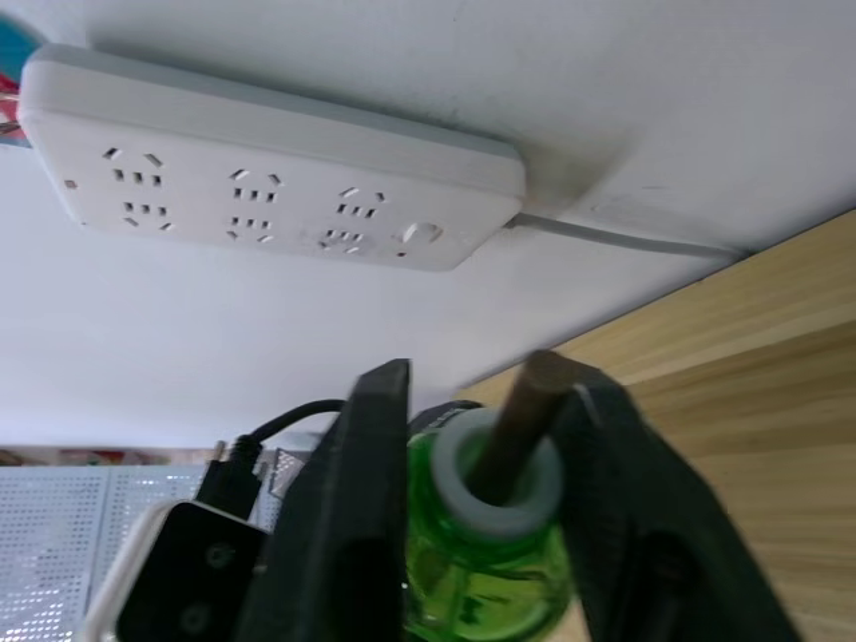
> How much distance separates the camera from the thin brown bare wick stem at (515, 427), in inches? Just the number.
2.9
